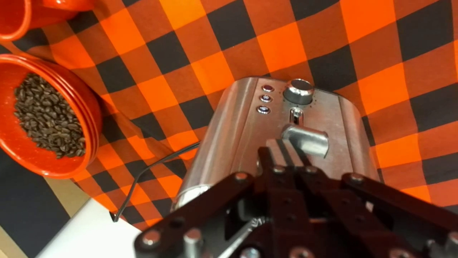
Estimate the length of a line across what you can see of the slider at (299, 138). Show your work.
Real size ≈ 3.3 cm
Edges: (281, 134), (328, 146)
Apparent size = sqrt((328 - 281)^2 + (146 - 134)^2) = 49 px
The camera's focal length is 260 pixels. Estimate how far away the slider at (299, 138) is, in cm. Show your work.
Depth = focal length * real size / apparent size = 260 * 3.3 / 49 = 17.5 cm
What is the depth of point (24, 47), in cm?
33.2
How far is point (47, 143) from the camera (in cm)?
36.7
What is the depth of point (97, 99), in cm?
35.8
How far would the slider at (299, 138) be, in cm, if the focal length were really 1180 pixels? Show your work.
Depth = focal length * real size / apparent size = 1180 * 3.3 / 49 = 79.5 cm
